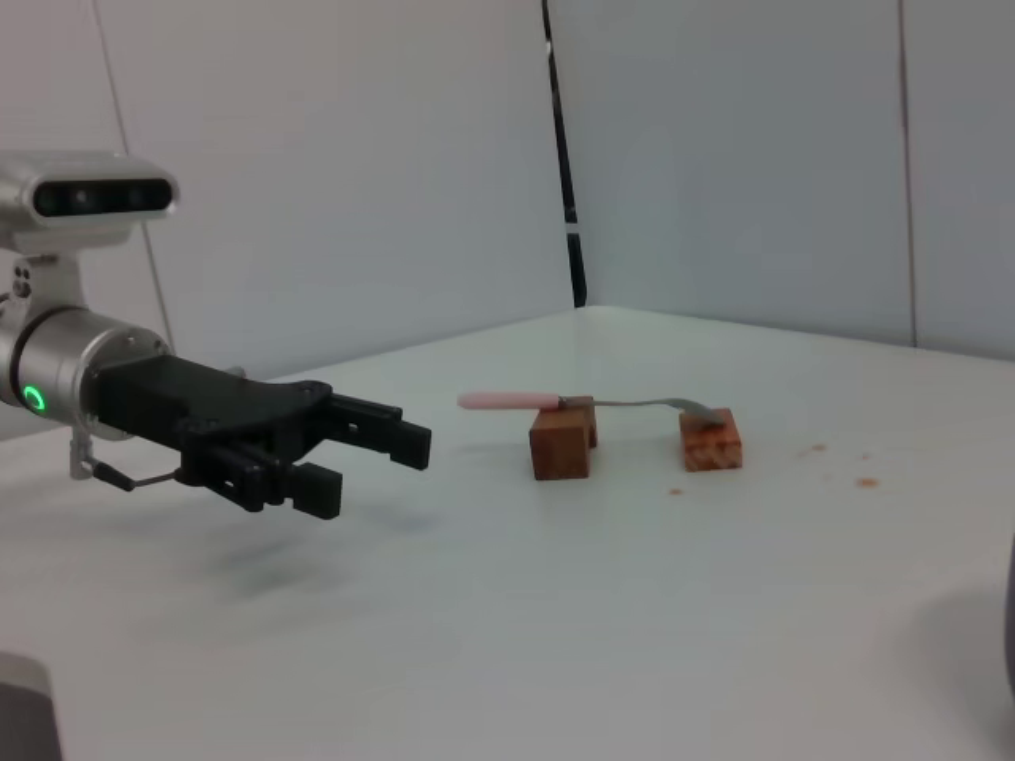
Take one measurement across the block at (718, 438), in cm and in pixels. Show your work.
Physical size ~ 3.1 cm
Endpoints: (683, 442), (740, 437)
Size in the image = sqrt((740 - 683)**2 + (442 - 437)**2) = 57 px
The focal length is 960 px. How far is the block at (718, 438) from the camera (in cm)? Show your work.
Depth = focal length * physical size / size in the image = 960 * 3.1 / 57 = 52.2 cm
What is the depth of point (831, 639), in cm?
35.0
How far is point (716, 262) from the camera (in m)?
0.89
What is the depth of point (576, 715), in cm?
32.2
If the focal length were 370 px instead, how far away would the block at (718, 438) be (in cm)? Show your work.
Depth = focal length * physical size / size in the image = 370 * 3.1 / 57 = 20.1 cm
